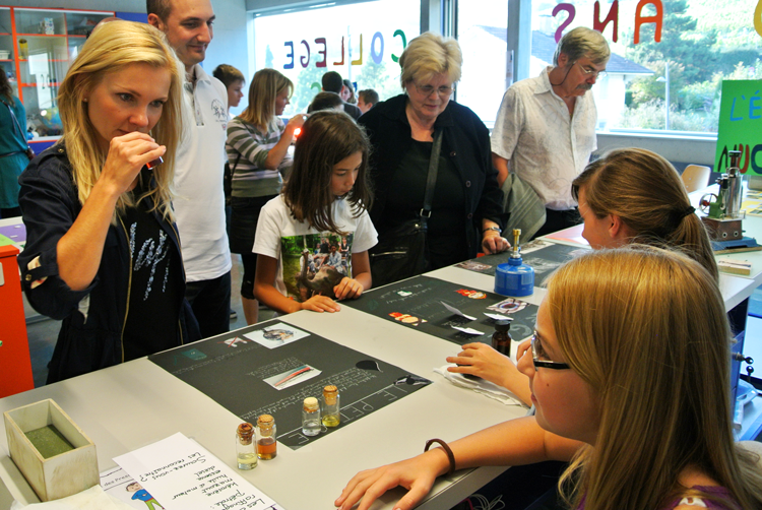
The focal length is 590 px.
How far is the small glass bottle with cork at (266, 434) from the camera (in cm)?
101.5
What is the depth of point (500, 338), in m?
1.426
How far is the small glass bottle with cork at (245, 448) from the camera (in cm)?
98.1
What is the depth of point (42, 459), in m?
0.858
